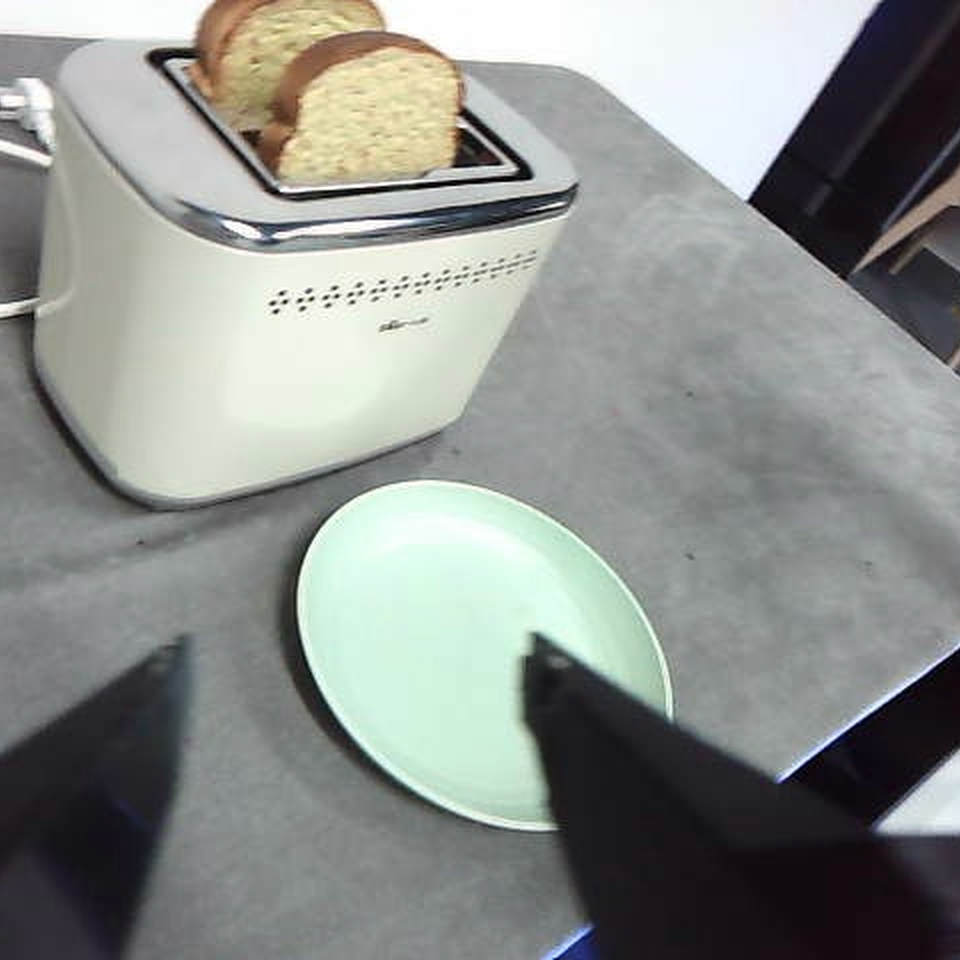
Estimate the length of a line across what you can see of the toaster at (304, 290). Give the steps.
True size ≈ 24.5 cm
Edge pixels: (43, 261), (514, 314)
Size in pixels = √((514 - 43)² + (314 - 261)²) = 474 px
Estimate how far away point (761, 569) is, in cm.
60.0
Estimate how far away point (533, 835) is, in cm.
41.7
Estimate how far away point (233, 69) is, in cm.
40.8
